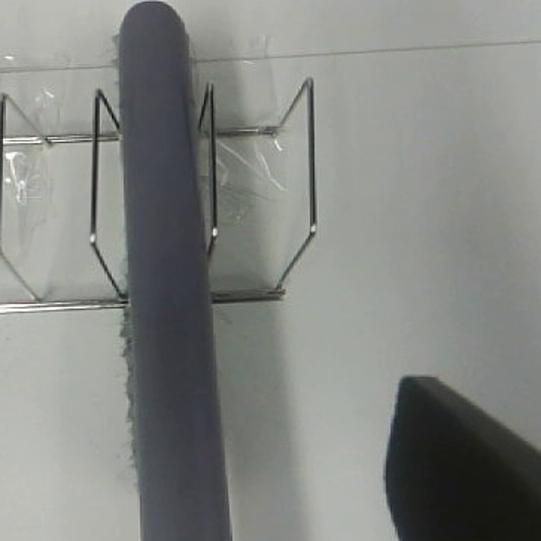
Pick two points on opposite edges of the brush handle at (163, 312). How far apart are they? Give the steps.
True size ≈ 3.0 cm
Endpoints: (126, 315), (210, 309)
Size in pixels = √((210 − 126)² + (315 − 309)²) = 84 px
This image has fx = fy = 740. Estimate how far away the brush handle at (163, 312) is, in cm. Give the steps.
Depth = focal length × true size ÷ size in pixels = 740 × 3.0 ÷ 84 = 26.4 cm
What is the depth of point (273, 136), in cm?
36.5
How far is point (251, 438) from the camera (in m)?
0.34
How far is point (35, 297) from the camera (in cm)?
35.3
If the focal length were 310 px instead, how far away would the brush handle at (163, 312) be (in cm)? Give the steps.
Depth = focal length × true size ÷ size in pixels = 310 × 3.0 ÷ 84 = 11.1 cm
